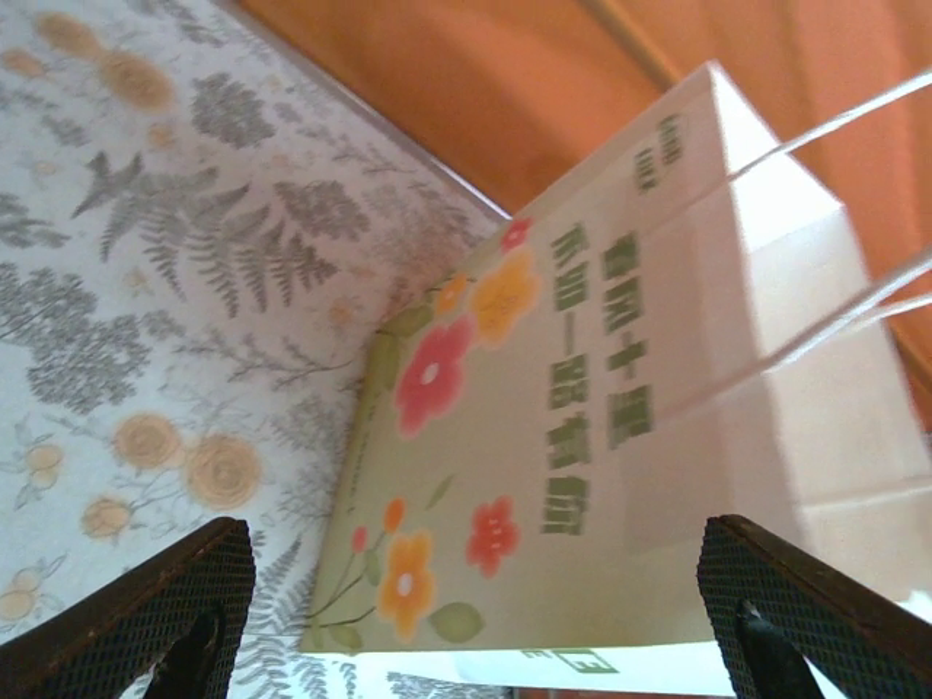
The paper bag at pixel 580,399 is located 5 in from the end effector's fingertips.
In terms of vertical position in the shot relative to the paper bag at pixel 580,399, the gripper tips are further down.
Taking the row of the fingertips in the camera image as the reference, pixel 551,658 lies below it.
